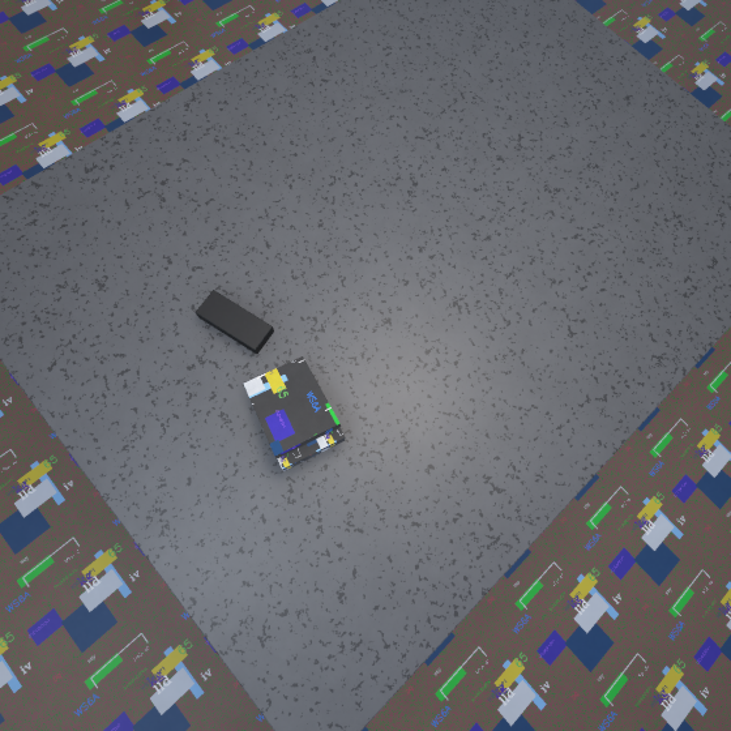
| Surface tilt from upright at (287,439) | 70 deg |
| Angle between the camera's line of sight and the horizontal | 73 deg |
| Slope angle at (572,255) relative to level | 0 deg |
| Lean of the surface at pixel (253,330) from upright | 90 deg |
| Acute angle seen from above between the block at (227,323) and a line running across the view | 32 deg |
